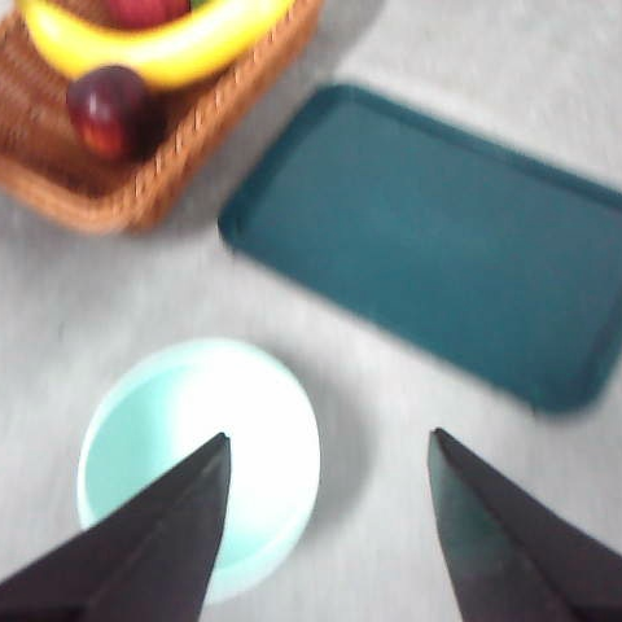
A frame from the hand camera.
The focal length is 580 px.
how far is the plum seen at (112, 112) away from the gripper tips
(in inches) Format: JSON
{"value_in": 12.8}
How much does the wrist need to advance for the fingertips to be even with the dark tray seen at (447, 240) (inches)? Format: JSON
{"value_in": 10.5}
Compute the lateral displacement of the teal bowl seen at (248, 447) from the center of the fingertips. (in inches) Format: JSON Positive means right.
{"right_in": -1.9}
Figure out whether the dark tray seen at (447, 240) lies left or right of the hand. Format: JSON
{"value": "right"}
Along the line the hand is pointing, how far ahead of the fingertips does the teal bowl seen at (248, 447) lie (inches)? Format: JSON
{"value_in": 7.3}
